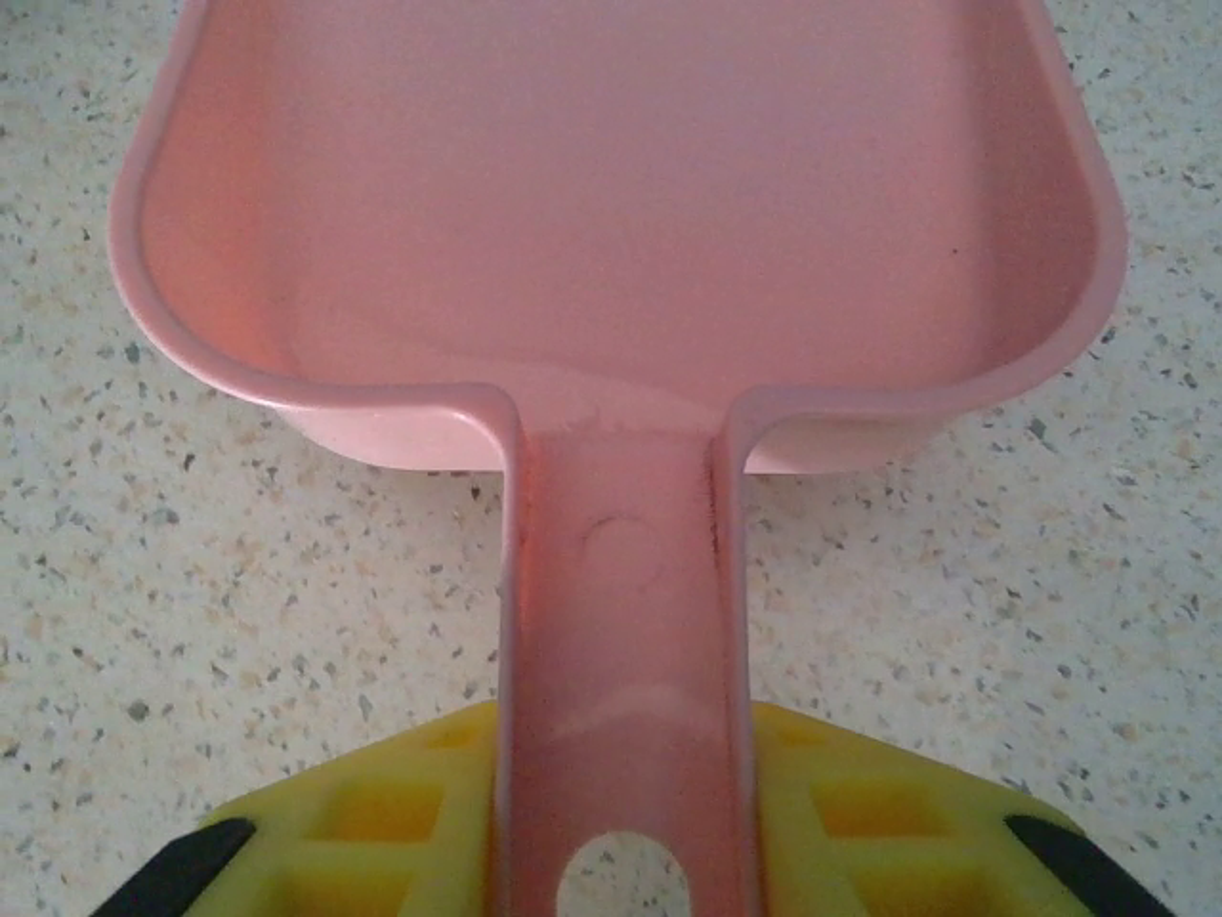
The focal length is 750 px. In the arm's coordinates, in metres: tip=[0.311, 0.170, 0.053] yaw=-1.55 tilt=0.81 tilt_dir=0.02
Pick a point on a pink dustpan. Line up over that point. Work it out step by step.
Pink dustpan: at (621, 253)
Going straight down, the gripper lands at: (624, 743)
Gap right in the picture: about 0.001 m
Gap up in the picture: about 0.080 m
Picture right, in the arm's axes = (cos(yaw), sin(yaw)) = (cos(-1.55), sin(-1.55)) = (0.021, -1.000)
Picture up, in the arm's axes = (-sin(yaw), cos(yaw)) = (1.000, 0.021)
Move = gap right * picture right + gap up * picture up = 0.001 * (0.021, -1.000) + 0.080 * (1.000, 0.021) = (0.080, 0.001) m
Goal = tip + move = (0.311, 0.170) + (0.080, 0.001) = (0.391, 0.171) m
Length of the move = sqrt(0.080^2 + 0.001^2) = 0.080 m
Lined up before the move (within 0.02 m)? 0.080 >= 0.02, so no
